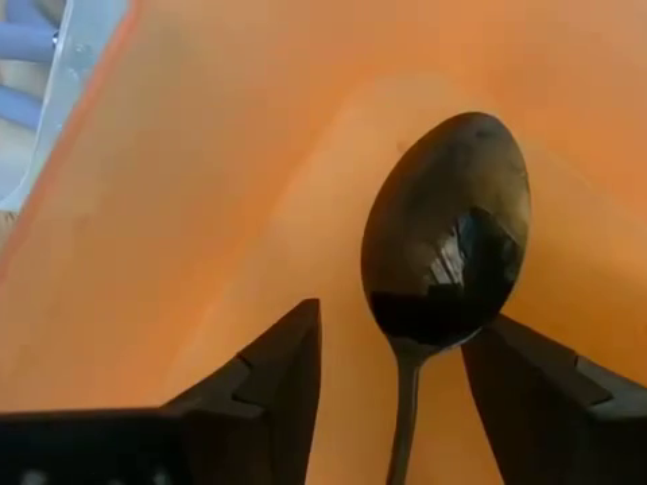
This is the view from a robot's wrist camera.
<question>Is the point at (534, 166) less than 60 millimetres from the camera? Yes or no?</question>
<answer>no</answer>
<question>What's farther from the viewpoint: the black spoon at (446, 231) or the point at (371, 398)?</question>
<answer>point at (371, 398)</answer>
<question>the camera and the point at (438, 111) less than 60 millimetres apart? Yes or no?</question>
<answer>no</answer>
